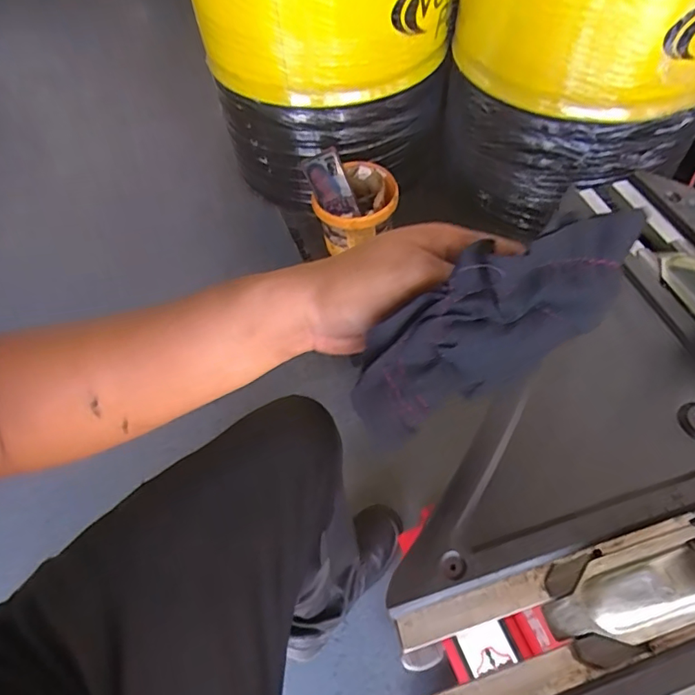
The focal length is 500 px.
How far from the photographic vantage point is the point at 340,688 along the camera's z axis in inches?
32.48

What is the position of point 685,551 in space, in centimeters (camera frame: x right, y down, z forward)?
(21.0, 12.7, 30.7)

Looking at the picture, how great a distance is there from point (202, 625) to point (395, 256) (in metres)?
0.36

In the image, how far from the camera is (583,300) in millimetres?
259

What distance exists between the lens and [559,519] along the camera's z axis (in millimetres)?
344

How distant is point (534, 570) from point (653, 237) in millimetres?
358

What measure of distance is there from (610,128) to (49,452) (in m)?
1.05

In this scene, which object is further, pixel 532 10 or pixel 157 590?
pixel 532 10

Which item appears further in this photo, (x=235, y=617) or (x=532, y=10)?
(x=532, y=10)

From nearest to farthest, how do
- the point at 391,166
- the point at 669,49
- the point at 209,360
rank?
1. the point at 209,360
2. the point at 669,49
3. the point at 391,166

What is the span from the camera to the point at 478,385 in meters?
0.31

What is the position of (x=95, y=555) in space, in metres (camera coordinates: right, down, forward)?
(-0.228, 0.188, 0.448)

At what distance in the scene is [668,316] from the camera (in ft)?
1.51

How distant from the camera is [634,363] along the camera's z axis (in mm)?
414

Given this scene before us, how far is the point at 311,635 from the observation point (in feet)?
2.46

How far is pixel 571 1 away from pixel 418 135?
0.37 meters

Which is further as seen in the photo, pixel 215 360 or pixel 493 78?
pixel 493 78

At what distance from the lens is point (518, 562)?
1.072 ft

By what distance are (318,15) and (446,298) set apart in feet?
3.11

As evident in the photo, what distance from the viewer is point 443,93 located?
1106 millimetres

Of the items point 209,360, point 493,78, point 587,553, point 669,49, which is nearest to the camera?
point 209,360

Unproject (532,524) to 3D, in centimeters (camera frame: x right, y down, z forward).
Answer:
(12.9, 12.3, 34.4)
